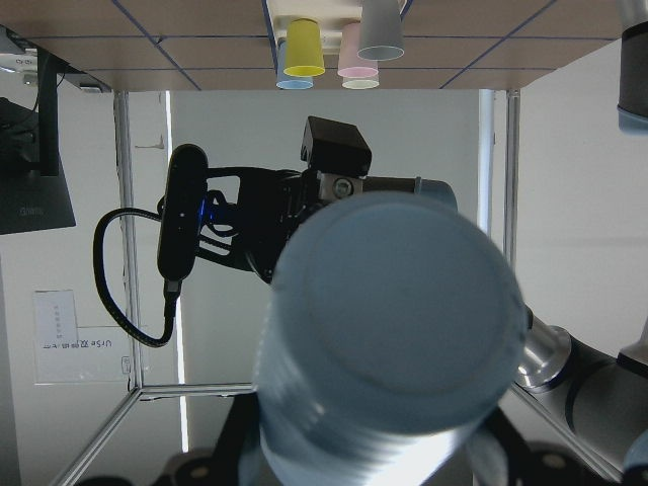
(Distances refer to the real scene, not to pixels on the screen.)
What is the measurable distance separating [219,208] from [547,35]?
920 millimetres

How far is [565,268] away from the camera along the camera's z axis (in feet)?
8.288

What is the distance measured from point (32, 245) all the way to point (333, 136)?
272.5 centimetres

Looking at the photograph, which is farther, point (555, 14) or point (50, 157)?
point (50, 157)

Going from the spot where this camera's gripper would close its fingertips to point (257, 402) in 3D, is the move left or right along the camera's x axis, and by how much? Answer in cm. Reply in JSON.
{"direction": "left", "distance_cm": 3.3}

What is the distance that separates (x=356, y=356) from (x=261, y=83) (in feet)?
4.282

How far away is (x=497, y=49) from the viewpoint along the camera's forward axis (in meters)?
1.031

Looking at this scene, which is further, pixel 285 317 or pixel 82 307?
pixel 82 307

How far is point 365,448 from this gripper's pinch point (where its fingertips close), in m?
0.059

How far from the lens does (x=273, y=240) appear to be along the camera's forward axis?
0.966ft

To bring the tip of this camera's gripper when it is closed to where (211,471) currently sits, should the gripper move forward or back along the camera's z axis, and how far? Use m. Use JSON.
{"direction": "back", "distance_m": 0.053}

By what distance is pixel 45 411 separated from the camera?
8.417 feet

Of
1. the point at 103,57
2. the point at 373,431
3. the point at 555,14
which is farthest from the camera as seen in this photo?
the point at 103,57

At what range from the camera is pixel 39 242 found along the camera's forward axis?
97.72 inches

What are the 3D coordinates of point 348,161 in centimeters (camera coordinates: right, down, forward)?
(1.2, -4.2, 24.2)

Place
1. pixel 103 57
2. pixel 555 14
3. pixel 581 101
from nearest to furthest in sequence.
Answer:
pixel 555 14 → pixel 103 57 → pixel 581 101

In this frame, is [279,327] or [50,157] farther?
[50,157]

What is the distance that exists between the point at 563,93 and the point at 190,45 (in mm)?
2110

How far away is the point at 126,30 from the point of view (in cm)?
87.9

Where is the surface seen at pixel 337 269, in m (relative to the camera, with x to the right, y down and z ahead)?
(0.003, 0.006, 0.110)

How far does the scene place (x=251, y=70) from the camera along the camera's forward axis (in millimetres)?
1177

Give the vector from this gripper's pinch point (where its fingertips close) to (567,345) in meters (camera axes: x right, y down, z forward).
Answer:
(0.299, 0.075, 0.446)

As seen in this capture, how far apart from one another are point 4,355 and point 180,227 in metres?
2.819

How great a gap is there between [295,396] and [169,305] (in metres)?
0.221

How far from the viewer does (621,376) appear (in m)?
0.537

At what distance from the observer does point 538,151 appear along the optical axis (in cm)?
244.9

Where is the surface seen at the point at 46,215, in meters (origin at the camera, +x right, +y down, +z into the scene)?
(-0.721, -0.072, 1.210)
